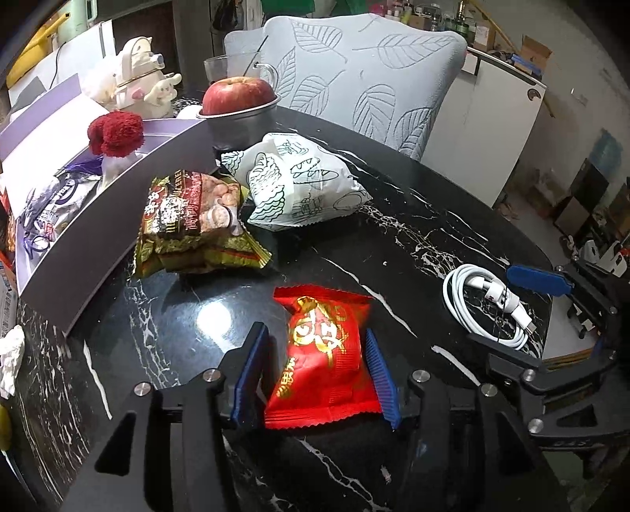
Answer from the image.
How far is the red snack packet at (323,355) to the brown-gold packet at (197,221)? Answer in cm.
The 3D distance between the red snack packet at (323,355) and the brown-gold packet at (197,221) comes to 9.5 cm.
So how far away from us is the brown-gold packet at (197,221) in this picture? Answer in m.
Relative to the camera, the brown-gold packet at (197,221) sits at a depth of 0.120 m.
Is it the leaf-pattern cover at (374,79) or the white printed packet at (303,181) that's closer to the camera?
Depth-wise, of the leaf-pattern cover at (374,79) and the white printed packet at (303,181), the nearer is the white printed packet.
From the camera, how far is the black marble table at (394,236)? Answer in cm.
Relative to the camera, the black marble table at (394,236) sits at a depth of 17.0 cm.
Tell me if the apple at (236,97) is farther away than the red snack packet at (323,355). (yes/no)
Yes
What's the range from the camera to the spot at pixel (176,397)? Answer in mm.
From the viewpoint of this photo, the spot at pixel (176,397) is 66 mm away.
